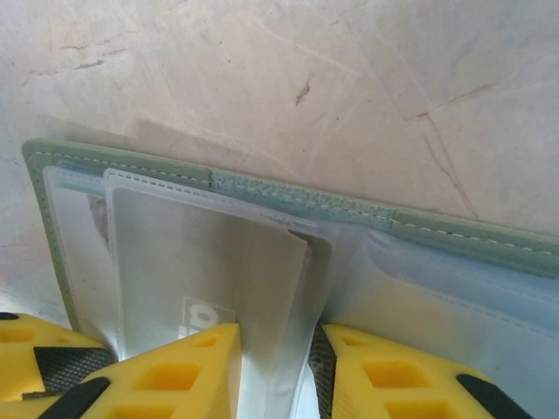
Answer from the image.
camera depth of pixel <423, 69>	6.1 cm
true distance pixel <524, 287> to pixel <324, 168>	4.5 cm
pixel <524, 287> camera distance	6.5 cm
distance between pixel <251, 403> and pixel <423, 69>	10.0 cm
